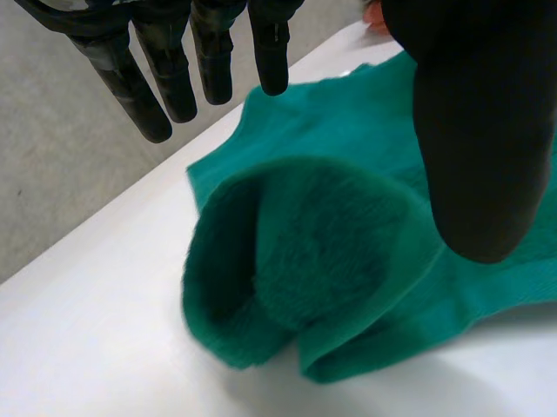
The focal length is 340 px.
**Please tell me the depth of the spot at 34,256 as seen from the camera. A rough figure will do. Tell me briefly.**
It's roughly 58 cm from the lens.

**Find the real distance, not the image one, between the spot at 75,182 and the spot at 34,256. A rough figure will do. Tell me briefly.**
About 14 cm.

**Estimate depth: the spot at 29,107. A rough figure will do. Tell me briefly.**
I'd say 54 cm.

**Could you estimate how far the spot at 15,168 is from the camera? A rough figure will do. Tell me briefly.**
It's 55 cm away.

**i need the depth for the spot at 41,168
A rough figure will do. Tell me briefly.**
Close to 57 cm.

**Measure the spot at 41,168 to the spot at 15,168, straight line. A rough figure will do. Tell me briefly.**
They're about 3 cm apart.

